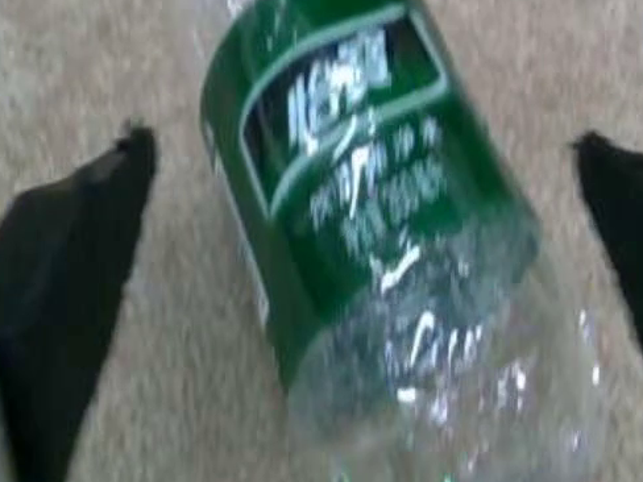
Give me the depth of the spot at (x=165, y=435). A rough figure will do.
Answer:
15cm.
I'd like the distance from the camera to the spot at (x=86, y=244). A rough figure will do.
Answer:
9cm.
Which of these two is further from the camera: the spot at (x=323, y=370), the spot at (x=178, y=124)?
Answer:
The spot at (x=178, y=124).
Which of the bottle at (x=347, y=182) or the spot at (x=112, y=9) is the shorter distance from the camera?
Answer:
The bottle at (x=347, y=182).
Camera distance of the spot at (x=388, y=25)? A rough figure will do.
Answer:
11cm.
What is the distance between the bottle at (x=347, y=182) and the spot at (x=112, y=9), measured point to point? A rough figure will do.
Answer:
11cm.
